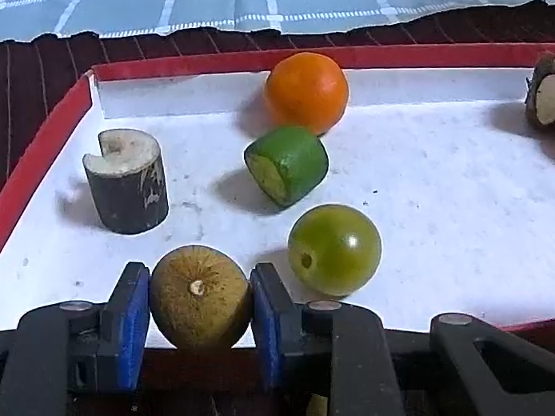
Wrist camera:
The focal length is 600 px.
width of the green fruit at (335,246)? Roughly is fine.
Approximately 3 cm.
Estimate how far from the lens the green fruit at (335,246) is. Roughly is fine.
20 cm from the camera.
